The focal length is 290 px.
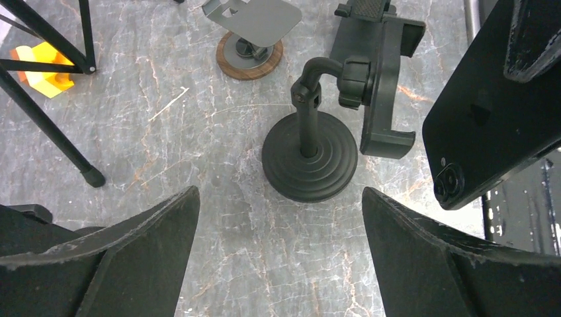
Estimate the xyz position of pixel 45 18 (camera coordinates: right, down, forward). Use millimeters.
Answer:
(-393, -232, 467)

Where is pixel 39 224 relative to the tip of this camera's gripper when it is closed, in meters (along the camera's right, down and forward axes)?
(-0.163, 0.025, 0.041)

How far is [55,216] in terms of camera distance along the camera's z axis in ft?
1.148

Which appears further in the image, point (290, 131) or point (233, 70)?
point (233, 70)

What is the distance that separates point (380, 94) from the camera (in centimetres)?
13.9

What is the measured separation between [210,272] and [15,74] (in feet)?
1.411

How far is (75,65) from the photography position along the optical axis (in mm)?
387

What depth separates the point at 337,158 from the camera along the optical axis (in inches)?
12.80

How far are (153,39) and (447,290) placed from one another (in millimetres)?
481

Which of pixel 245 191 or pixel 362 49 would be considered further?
pixel 362 49

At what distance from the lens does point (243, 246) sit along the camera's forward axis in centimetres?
31.8

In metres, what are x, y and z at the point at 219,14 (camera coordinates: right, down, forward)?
(-0.076, -0.167, 0.327)

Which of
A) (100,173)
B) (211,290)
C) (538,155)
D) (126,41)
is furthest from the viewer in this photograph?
(126,41)

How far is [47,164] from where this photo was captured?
0.375 m

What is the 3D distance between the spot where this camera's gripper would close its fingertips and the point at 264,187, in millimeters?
190

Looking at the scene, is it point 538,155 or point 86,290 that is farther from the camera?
point 538,155

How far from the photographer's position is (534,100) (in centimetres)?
10.9

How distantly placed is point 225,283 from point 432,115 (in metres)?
0.258

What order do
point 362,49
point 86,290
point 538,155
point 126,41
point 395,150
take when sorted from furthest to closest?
point 126,41
point 362,49
point 395,150
point 538,155
point 86,290

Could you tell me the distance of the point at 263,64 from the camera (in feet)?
1.267

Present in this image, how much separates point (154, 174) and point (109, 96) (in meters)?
0.145

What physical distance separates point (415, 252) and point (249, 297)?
0.832ft

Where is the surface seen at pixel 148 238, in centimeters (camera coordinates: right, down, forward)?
(-4.5, 2.6, 9.3)

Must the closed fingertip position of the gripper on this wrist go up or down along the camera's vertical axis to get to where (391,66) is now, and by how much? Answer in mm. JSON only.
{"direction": "up", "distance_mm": 65}

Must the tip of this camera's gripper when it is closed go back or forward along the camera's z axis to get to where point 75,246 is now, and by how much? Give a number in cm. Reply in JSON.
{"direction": "back", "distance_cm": 7.3}

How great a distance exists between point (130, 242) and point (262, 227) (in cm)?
24.7

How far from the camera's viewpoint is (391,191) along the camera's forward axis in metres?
0.323
